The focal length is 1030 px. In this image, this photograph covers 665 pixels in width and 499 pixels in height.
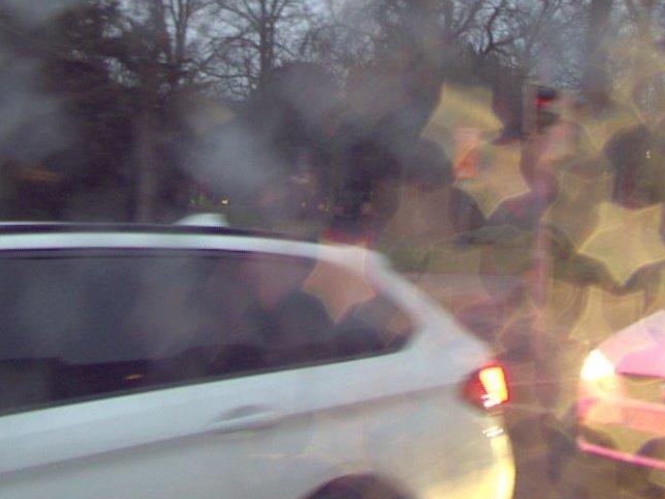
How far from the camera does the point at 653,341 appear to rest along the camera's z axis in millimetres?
6365

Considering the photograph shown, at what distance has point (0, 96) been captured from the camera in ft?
92.0

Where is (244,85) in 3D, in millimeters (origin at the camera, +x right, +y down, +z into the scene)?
(-4112, -7312, 47216)

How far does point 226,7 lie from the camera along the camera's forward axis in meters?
19.8

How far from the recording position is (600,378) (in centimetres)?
650

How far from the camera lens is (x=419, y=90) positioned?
5047 centimetres

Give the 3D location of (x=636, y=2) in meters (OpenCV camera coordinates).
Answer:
(5.16, -4.06, 17.87)

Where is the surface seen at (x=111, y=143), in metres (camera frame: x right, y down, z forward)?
(-6.12, -2.82, 28.01)

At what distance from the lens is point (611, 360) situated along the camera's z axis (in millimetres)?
6540

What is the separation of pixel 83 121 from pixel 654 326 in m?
20.2

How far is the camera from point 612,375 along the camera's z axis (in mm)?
6479

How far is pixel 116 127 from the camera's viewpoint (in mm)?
28706

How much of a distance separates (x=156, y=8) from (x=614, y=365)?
16.0 metres

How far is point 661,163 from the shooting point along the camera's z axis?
7447 centimetres
